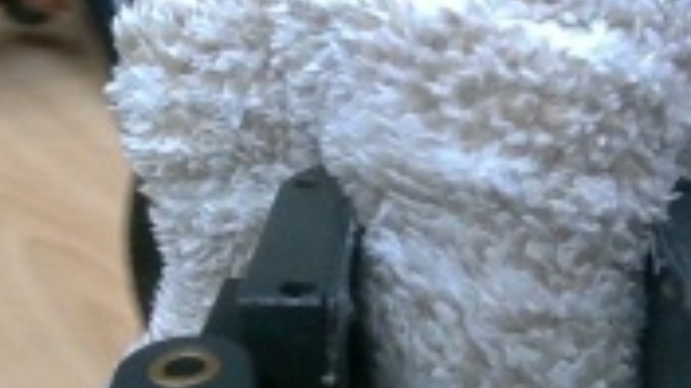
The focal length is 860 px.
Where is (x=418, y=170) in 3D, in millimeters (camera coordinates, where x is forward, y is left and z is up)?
(91, -8, 3)

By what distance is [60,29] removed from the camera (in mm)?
401

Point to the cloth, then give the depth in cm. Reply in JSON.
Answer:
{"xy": [512, 80], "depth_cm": 8.9}

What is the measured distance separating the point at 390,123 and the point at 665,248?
3.2cm

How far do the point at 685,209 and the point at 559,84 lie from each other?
0.064ft

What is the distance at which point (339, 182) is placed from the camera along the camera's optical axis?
0.098 m

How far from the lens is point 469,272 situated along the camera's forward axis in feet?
0.291

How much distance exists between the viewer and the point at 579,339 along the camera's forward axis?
86mm

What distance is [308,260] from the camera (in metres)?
0.082

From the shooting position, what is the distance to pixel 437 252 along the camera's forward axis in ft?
0.295

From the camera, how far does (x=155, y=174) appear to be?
0.116 metres

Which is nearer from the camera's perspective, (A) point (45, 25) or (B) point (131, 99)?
(B) point (131, 99)

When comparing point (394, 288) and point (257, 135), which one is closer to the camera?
point (394, 288)

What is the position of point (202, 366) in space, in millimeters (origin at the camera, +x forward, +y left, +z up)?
(73, 12, -15)

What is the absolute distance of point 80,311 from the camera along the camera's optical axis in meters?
0.289

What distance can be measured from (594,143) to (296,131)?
0.127ft

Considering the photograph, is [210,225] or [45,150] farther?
[45,150]

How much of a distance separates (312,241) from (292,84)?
1.06 inches
